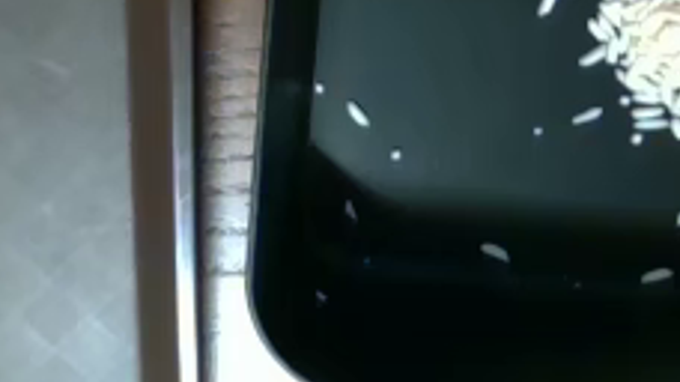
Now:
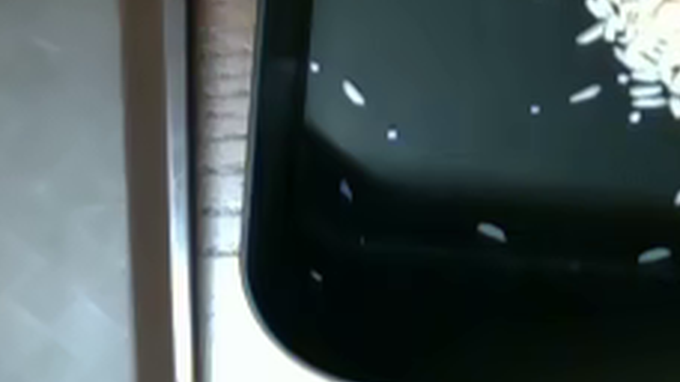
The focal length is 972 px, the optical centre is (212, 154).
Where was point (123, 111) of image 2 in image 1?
[130, 132]
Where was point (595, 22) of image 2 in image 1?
[596, 45]
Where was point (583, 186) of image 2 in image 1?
[585, 207]
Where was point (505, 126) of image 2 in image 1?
[508, 147]
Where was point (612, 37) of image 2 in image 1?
[614, 59]
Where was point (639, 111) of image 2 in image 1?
[641, 133]
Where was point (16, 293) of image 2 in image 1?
[23, 312]
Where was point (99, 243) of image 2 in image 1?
[106, 262]
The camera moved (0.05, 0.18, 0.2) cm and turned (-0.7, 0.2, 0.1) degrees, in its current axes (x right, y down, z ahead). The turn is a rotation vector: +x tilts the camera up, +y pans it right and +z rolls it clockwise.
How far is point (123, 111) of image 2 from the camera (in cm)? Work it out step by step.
Match in image 1: (130, 132)
Lens distortion: small
With the camera's turn undone = (130, 132) rotated by (0.7, -0.2, -0.1) degrees = (127, 120)
Shift in y = 120 - 111 = 9 px, too small to triangulate
Depth ~ 20.6 cm
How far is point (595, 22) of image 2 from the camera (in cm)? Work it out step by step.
Match in image 1: (596, 45)
Lens distortion: small
With the camera's turn undone = (596, 45) rotated by (0.7, -0.2, -0.1) degrees = (592, 32)
Shift in y = 32 - 22 = 10 px
Pixels from centre = 32 - 154 = -122 px
Depth = (focal length * move down - pixels from centre * move ahead) / shift = (972 * 0.18 - (-122) * 0.2) / 10 = (174.96 - (-24.4)) / 10 = 199.36 / 10 = 19.9 cm
